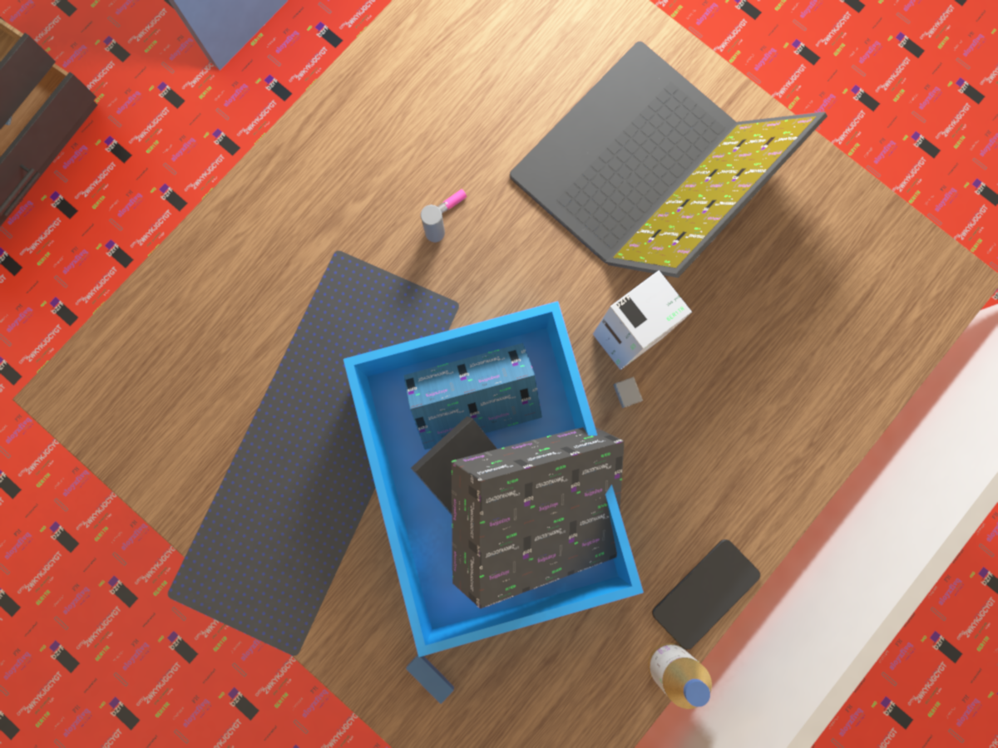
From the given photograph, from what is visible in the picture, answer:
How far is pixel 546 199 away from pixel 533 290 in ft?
0.465

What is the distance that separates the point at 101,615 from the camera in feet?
6.412

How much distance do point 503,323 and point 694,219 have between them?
0.992 ft

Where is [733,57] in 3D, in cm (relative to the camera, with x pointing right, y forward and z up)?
(62.6, 216.6, 84.6)

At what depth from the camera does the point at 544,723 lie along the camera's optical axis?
1.139 meters

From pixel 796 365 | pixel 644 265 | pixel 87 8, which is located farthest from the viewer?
pixel 87 8

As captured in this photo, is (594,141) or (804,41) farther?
(804,41)

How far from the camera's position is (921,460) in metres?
1.129

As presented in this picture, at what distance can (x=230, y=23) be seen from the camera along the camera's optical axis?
6.733 ft

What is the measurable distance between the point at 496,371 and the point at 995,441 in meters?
0.627

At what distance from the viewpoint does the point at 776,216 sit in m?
1.245

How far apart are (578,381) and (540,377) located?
0.127 metres

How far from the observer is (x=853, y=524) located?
3.833ft

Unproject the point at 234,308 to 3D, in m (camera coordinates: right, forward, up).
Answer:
(-0.397, 1.219, 0.098)

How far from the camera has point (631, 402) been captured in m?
1.185

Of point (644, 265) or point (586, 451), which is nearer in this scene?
point (586, 451)

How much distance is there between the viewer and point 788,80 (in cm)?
215.8
